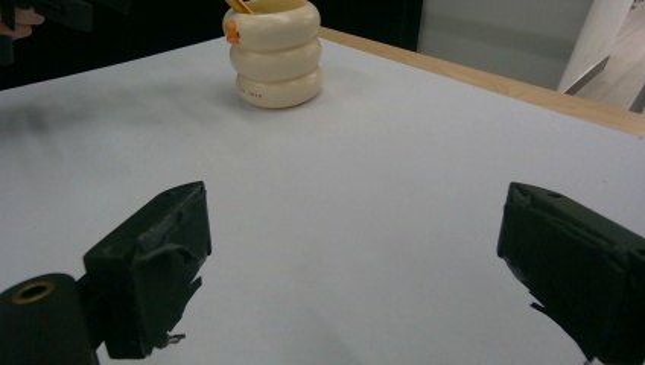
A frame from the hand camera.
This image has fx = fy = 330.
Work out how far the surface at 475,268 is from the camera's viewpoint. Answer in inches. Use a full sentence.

The distance between the lens and the surface at 475,268 is 8.0 in.

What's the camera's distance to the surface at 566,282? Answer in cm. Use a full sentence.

Measured from the camera, the surface at 566,282 is 6.8 cm away.

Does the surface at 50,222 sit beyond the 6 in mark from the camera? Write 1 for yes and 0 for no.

1

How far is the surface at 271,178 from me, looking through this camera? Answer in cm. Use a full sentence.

The camera sees the surface at 271,178 at a depth of 28.1 cm.

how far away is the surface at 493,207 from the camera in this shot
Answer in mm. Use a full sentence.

The distance from the camera to the surface at 493,207 is 241 mm.

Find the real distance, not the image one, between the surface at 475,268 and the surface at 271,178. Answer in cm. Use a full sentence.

From the surface at 475,268 to the surface at 271,178 it is 16.8 cm.

